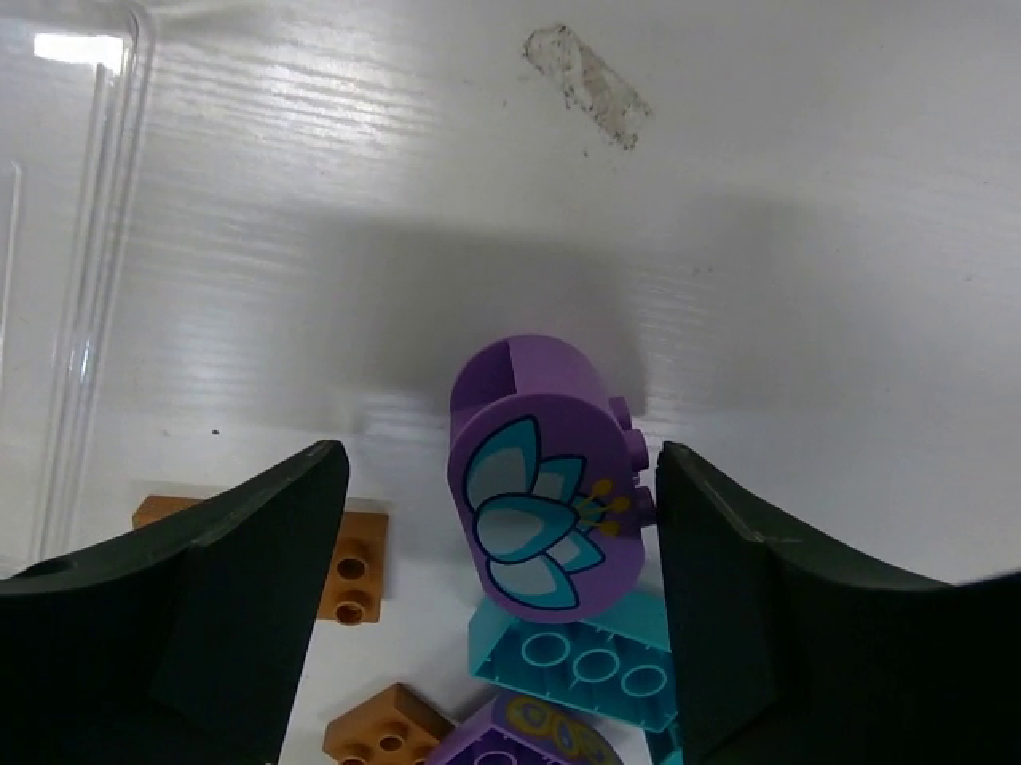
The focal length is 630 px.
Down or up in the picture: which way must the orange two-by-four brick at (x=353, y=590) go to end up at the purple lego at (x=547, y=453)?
up
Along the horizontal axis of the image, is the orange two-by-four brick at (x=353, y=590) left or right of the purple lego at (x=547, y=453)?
left
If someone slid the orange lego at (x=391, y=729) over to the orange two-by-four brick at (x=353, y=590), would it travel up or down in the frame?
up
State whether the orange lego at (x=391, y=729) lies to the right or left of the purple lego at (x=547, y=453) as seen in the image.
left
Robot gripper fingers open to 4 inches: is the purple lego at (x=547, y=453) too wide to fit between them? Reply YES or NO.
NO
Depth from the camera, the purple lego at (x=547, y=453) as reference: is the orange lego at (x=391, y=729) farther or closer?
farther
